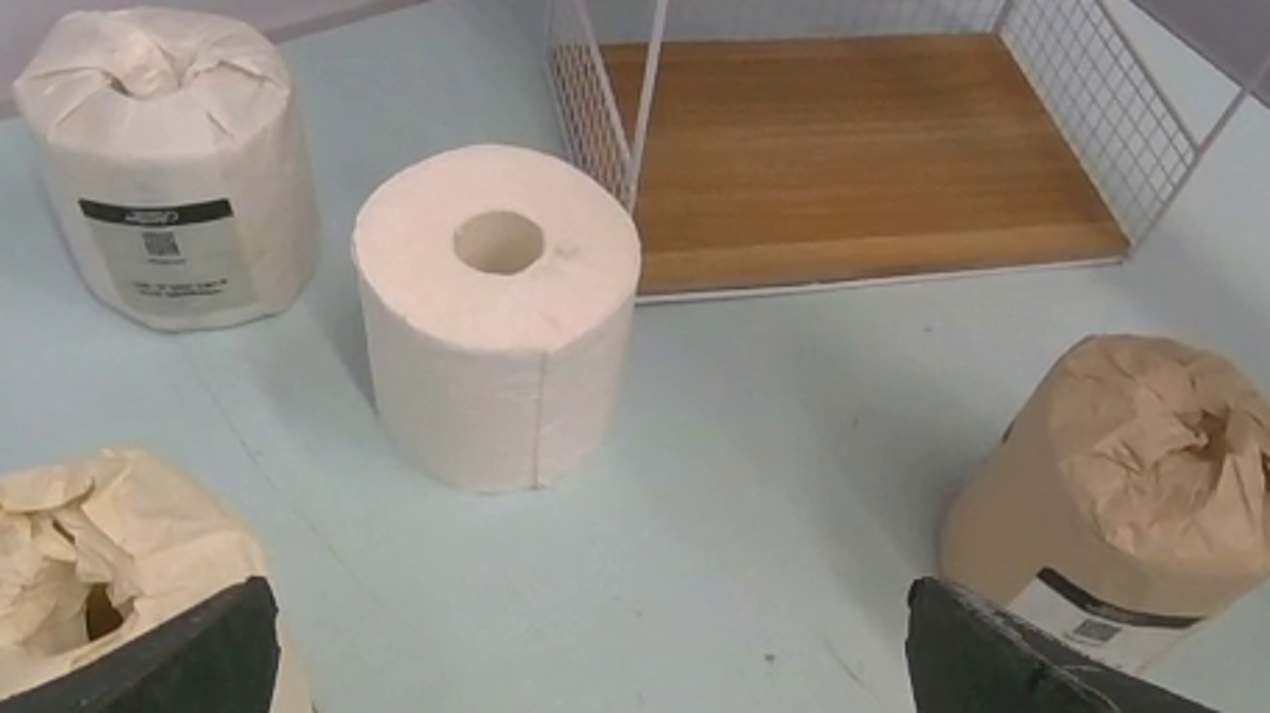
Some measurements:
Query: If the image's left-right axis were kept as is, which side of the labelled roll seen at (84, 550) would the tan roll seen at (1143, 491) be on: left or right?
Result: Right
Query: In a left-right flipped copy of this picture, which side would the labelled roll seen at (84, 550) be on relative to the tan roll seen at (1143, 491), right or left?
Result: Right
